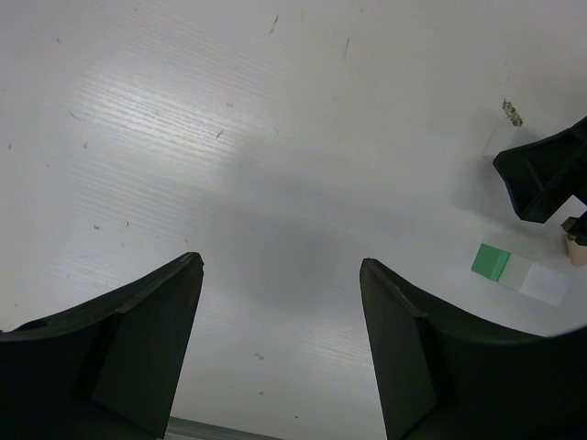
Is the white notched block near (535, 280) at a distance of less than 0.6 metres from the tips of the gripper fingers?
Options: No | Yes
Yes
